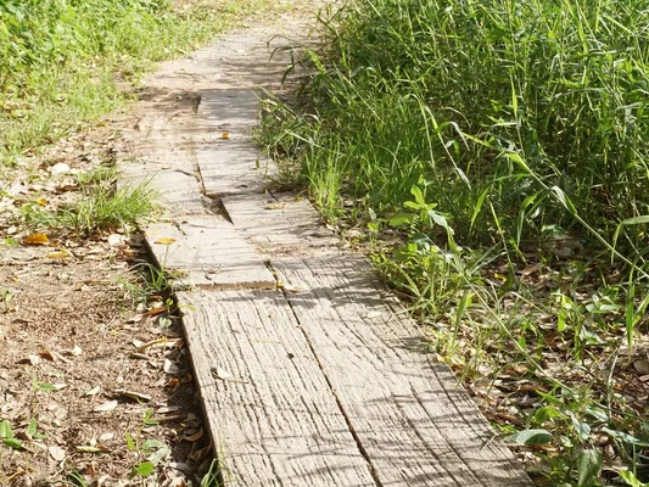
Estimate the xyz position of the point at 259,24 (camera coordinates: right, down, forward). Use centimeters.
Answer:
(-77, -259, 1198)

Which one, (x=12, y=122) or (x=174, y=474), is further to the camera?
(x=12, y=122)

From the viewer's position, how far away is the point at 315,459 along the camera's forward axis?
2.88m

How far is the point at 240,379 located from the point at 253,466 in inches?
23.0

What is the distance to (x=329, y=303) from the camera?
4.00 m

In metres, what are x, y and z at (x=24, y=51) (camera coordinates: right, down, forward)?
(-2.26, -1.45, 7.61)

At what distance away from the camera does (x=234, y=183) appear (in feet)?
18.7

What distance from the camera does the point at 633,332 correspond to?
3.80 metres

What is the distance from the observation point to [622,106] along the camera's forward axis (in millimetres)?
3946

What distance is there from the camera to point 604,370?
3.54m

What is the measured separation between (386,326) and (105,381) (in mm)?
1050

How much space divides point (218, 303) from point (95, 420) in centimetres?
84

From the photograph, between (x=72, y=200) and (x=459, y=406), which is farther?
(x=72, y=200)

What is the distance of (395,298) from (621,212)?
1.06m

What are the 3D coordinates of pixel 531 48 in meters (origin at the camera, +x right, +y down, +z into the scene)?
(1.02, -0.96, 4.98)

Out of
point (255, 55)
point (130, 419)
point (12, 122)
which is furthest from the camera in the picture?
point (255, 55)

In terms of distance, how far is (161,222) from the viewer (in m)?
5.06

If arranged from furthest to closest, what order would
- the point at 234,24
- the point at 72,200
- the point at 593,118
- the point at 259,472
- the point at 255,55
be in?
the point at 234,24 → the point at 255,55 → the point at 72,200 → the point at 593,118 → the point at 259,472

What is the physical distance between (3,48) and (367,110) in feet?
10.1

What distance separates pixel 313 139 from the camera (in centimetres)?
593

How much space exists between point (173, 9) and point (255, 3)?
4.37ft

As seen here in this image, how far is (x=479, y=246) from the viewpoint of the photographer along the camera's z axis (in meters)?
4.57

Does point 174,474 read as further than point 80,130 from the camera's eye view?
No
